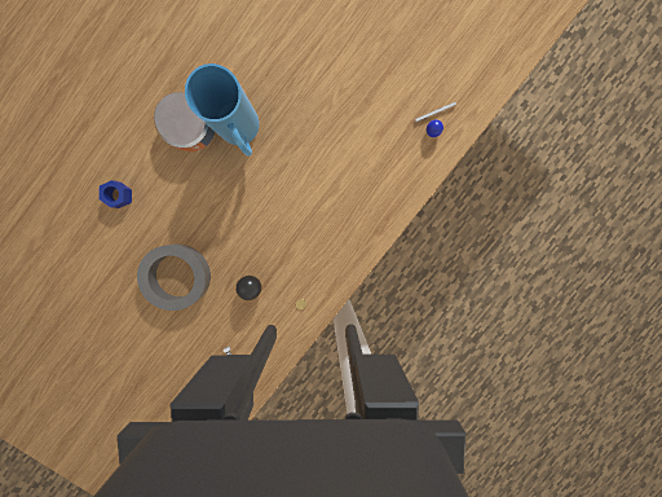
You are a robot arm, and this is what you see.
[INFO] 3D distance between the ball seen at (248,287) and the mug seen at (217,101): 30.1 cm
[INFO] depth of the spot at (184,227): 47.8 cm
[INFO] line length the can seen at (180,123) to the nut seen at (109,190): 16.9 cm
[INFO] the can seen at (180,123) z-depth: 42.9 cm
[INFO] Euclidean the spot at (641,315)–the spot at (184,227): 197.1 cm
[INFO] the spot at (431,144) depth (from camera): 48.3 cm
